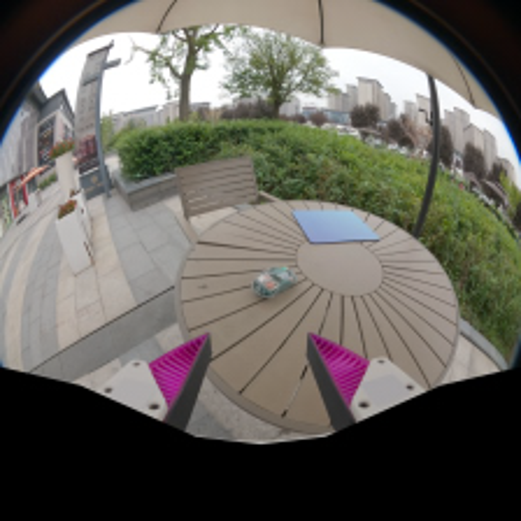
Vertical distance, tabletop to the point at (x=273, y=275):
2.6 cm.
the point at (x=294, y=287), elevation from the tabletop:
0.0 cm.
